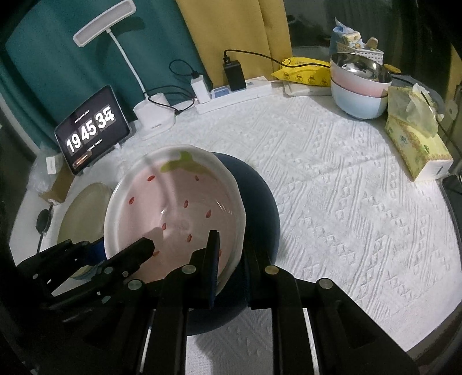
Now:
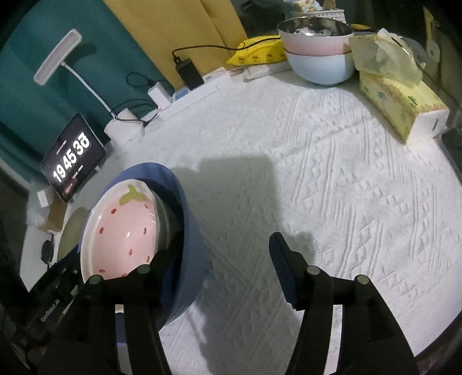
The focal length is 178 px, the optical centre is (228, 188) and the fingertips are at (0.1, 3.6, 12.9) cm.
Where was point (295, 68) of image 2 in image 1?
[335, 97]
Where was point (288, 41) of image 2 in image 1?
[338, 75]
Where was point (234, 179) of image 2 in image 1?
[278, 184]
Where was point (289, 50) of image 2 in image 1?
[336, 82]
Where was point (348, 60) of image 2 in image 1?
[383, 103]
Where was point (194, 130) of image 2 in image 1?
[234, 131]
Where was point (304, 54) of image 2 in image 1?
[348, 89]
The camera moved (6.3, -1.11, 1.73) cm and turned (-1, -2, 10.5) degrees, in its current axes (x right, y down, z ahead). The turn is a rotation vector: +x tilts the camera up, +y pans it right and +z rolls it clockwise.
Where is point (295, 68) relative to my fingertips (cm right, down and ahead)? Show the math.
In image 1: (335, 97)
Lens distortion: too large to triangulate
Depth ≈ 21.6 cm
Right of the camera ≈ 10.4 cm
Down from the camera ≈ -18.7 cm
Offset = (right, down, depth) - fingertips = (10.4, -18.7, 21.6) - (0.1, 3.6, 12.9) = (10.3, -22.3, 8.7) cm
Between the fingers? no
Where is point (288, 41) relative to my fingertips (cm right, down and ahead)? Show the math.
In image 1: (338, 75)
Lens distortion: too large to triangulate
Depth ≈ 17.3 cm
Right of the camera ≈ 8.3 cm
Down from the camera ≈ -20.3 cm
Offset = (right, down, depth) - fingertips = (8.3, -20.3, 17.3) - (0.1, 3.6, 12.9) = (8.2, -23.9, 4.4) cm
Between the fingers? no
